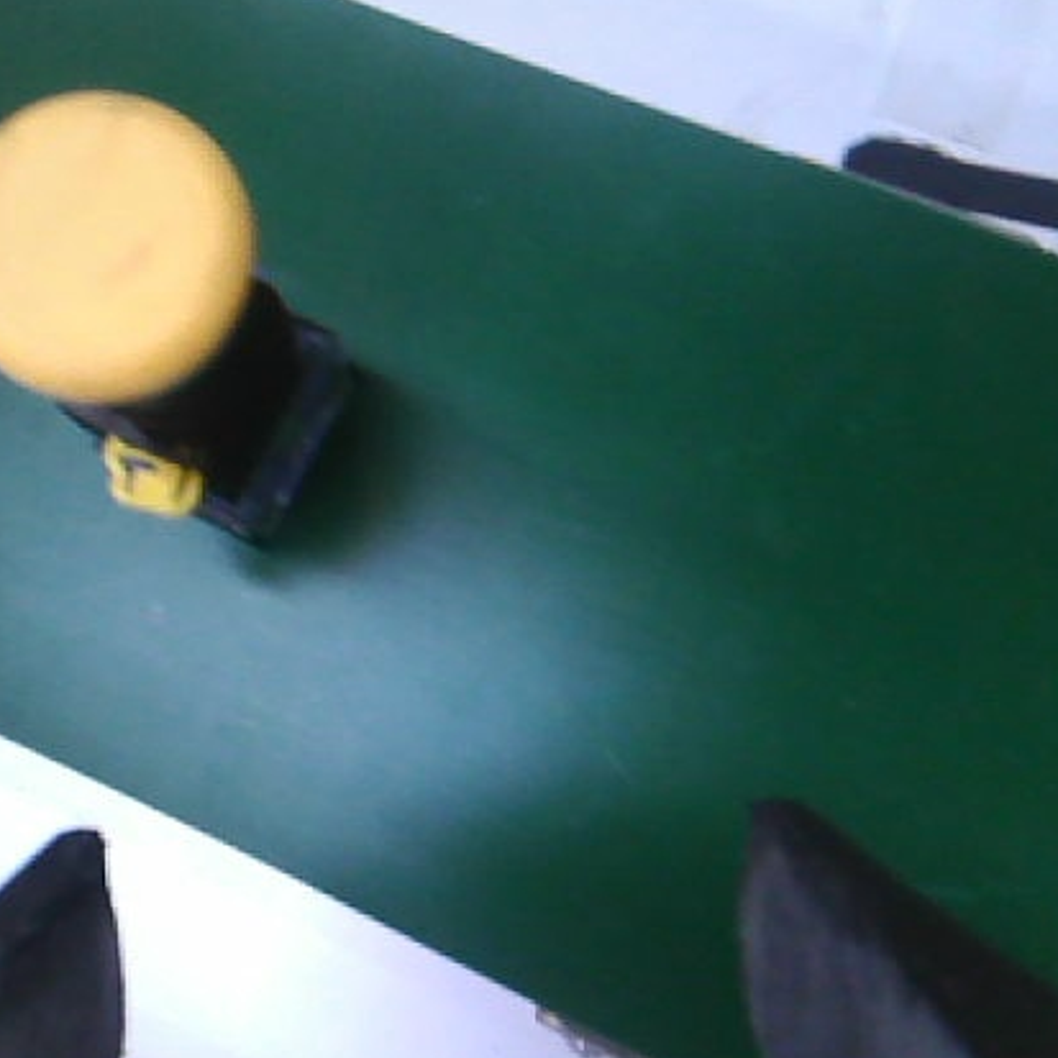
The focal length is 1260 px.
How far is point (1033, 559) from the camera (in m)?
0.21
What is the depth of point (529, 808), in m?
0.21
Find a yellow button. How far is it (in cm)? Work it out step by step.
Pixel: (98, 226)
Edges: (49, 395), (147, 101)
Span in the image = sqrt((147 - 49)^2 + (395 - 101)^2) = 310 px
Actual span ≈ 3.4 cm
Depth = focal length * actual span / span in the image = 1260 * 3.4 / 310 = 13.8 cm
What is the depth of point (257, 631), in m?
0.22
